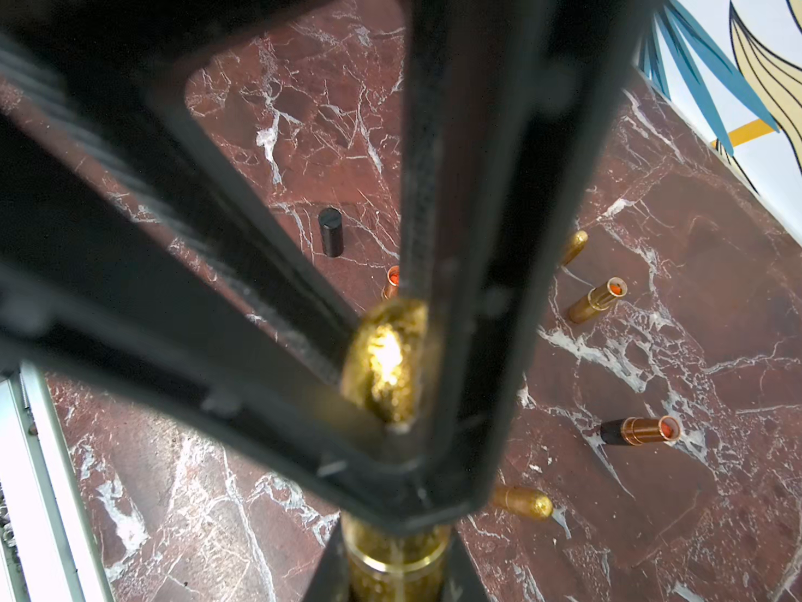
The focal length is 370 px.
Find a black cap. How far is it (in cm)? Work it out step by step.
Pixel: (332, 246)
Endpoints: (329, 207), (332, 257)
Apparent size = sqrt((332 - 329)^2 + (257 - 207)^2) = 50 px
Real size: about 4.4 cm
Depth = focal length * real size / apparent size = 370 * 4.4 / 50 = 32.6 cm
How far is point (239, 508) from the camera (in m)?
0.278
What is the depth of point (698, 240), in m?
0.394
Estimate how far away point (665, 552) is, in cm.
29.6
